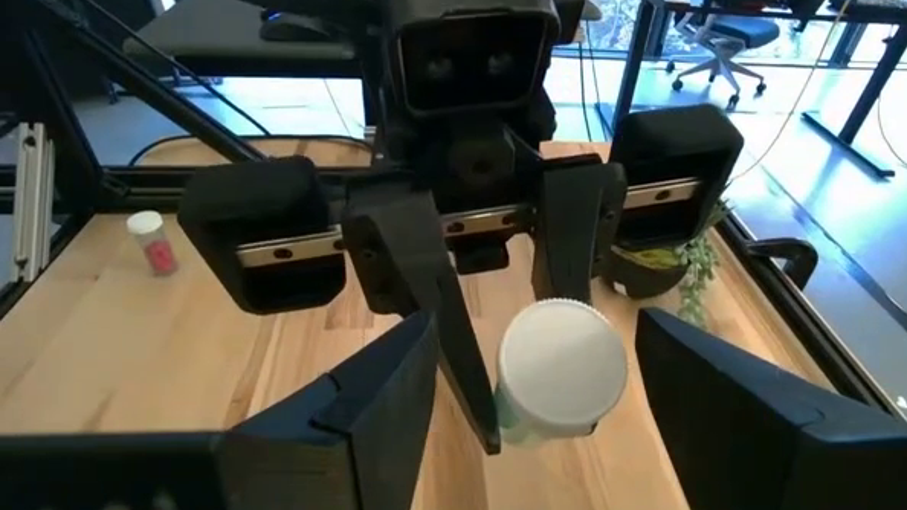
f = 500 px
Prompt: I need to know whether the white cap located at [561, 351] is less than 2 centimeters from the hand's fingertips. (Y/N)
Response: Y

